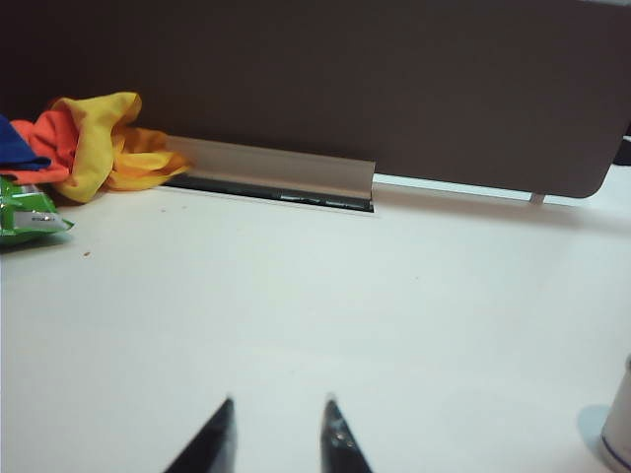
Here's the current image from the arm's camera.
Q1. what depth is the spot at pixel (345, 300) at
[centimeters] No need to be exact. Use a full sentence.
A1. Looking through the camera, the spot at pixel (345, 300) is about 50cm away.

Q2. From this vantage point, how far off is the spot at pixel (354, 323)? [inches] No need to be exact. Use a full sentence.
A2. The distance between the lens and the spot at pixel (354, 323) is 18in.

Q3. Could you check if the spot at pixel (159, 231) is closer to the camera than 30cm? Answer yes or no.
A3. No

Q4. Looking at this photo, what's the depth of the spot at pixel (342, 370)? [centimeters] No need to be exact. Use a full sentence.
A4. The spot at pixel (342, 370) sits 41cm from the camera.

